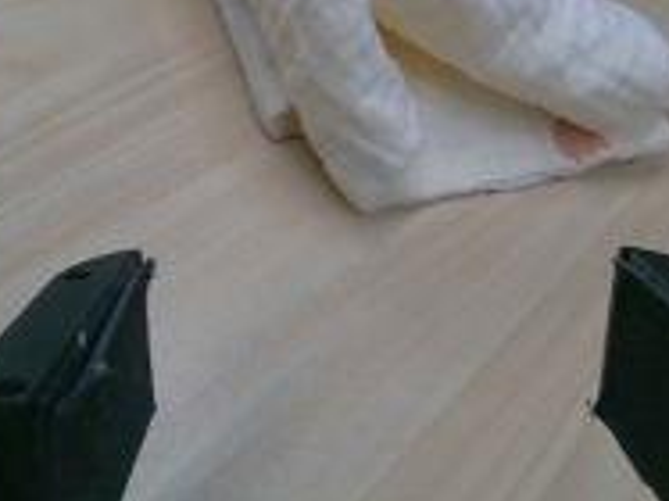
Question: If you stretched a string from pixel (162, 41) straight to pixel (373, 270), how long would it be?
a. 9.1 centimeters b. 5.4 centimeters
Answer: a

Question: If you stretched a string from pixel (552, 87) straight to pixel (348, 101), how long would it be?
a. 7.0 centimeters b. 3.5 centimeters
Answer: a

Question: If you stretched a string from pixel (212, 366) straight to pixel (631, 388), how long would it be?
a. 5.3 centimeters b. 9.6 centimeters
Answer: b

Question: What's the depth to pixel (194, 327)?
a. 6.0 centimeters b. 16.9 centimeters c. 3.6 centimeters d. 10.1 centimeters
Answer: b

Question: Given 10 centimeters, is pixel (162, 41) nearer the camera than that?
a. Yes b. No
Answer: b

